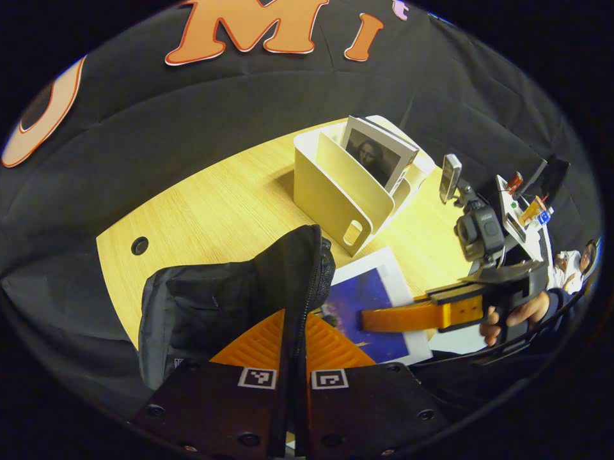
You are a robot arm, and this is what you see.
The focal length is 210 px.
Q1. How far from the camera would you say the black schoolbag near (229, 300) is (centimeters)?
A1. 30 centimeters

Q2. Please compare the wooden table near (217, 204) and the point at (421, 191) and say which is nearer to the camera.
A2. the wooden table near (217, 204)

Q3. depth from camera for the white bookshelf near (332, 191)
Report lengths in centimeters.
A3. 36 centimeters

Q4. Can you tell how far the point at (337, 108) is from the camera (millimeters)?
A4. 672 millimeters

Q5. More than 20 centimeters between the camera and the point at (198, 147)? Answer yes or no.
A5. yes

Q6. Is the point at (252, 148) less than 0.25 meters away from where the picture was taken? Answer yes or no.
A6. no

